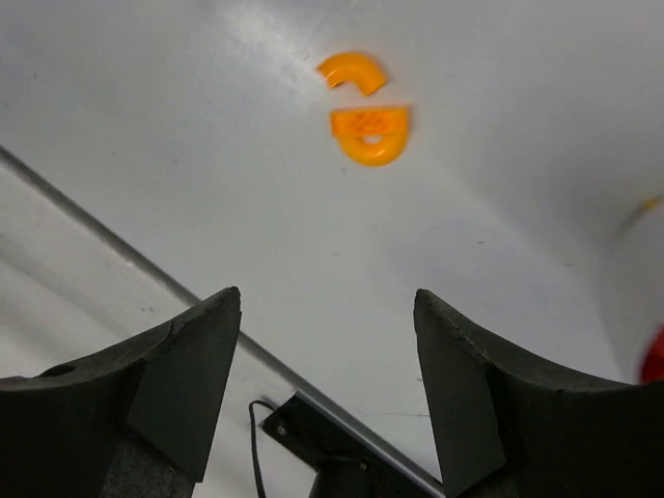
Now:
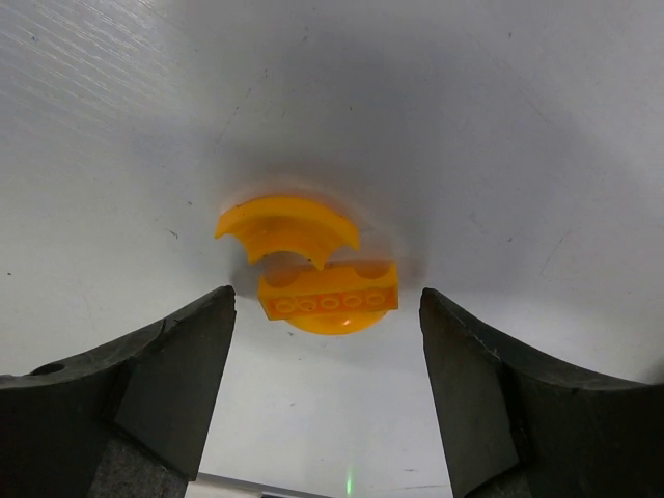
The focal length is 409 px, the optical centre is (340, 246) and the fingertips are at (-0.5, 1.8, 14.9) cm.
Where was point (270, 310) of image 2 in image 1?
[331, 127]
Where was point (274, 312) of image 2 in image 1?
[334, 130]
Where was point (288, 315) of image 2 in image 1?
[341, 134]
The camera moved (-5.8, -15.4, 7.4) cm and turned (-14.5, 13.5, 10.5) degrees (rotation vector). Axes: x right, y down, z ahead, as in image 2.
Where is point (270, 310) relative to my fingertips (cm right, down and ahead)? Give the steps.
Match in image 1: (331, 127)
Lens distortion: small
With the camera's turn undone = (331, 127) rotated by (14.5, -13.5, -10.5) degrees = (189, 9)
Disparity in y = 9 − 310 = -301 px
Pixels from centre = 9 − 246 = -237 px
Depth = (focal length × move down − pixels from centre × move ahead) / disparity = (409 × (-15.4) − (-237) × 7.4) / (-301) = (-6298.6 − (-1753.8)) / (-301) = -4544.8 / (-301) = 15.1 cm
Right of the camera = (x − centre x) × depth / focal length = (270 − 340) × 15.1 / 409 = -2.6 cm
Down from the camera = (y − centre y) × depth / focal length = (310 − 246) × 15.1 / 409 = 2.4 cm
From the fingertips = (right, down, depth) − fingertips = (-2.6, 2.4, 15.1) − (-0.5, 1.8, 14.9) = (-2.1, 0.6, 0.2) cm
Would the fingertips close on that exact spot? maybe
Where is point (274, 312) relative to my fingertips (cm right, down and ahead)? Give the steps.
Match in image 1: (334, 130)
Lens distortion: small
With the camera's turn undone = (334, 130) rotated by (14.5, -13.5, -10.5) degrees = (193, 12)
Disparity in y = 12 − 312 = -300 px
Pixels from centre = 12 − 246 = -234 px
Depth = (focal length × move down − pixels from centre × move ahead) / disparity = (409 × (-15.4) − (-234) × 7.4) / (-300) = (-6298.6 − (-1731.6)) / (-300) = -4567 / (-300) = 15.2 cm
Right of the camera = (x − centre x) × depth / focal length = (274 − 340) × 15.2 / 409 = -2.5 cm
Down from the camera = (y − centre y) × depth / focal length = (312 − 246) × 15.2 / 409 = 2.5 cm
From the fingertips = (right, down, depth) − fingertips = (-2.5, 2.5, 15.2) − (-0.5, 1.8, 14.9) = (-2.0, 0.7, 0.3) cm
Would the fingertips close on that exact spot? yes
